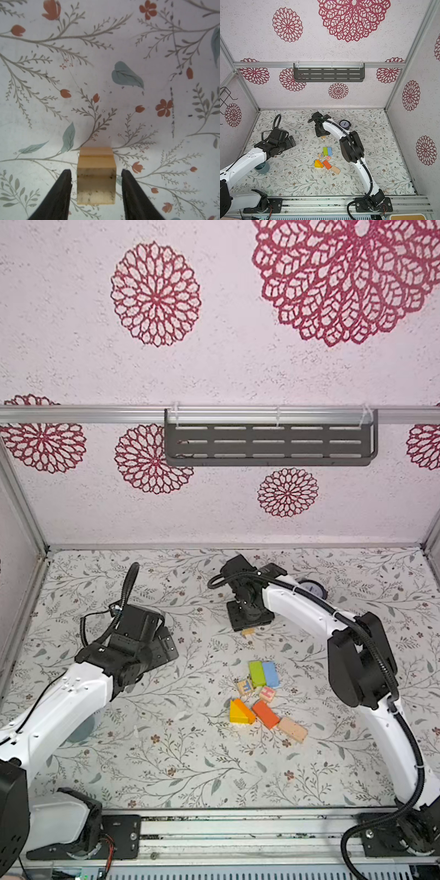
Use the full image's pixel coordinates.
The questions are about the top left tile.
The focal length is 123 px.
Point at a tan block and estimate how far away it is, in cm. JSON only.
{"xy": [96, 190], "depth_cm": 9.2}
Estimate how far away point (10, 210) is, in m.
0.12
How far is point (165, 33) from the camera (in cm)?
10.8
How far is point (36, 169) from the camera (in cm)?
12.0
